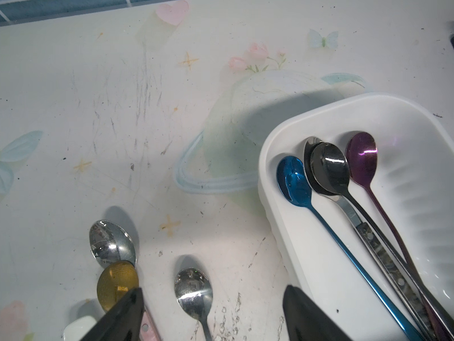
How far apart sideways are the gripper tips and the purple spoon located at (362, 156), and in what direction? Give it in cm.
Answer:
right 16.1 cm
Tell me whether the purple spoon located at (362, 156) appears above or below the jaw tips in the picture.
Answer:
above
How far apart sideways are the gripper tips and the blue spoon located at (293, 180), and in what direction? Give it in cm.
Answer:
right 8.2 cm
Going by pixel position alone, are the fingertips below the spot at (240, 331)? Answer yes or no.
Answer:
no
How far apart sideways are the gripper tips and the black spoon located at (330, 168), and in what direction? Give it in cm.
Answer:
right 11.8 cm
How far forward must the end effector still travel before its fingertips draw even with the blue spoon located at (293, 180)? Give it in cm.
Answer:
11.4 cm
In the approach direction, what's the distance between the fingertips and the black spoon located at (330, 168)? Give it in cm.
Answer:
11.5 cm
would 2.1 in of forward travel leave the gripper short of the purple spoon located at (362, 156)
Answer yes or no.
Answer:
yes
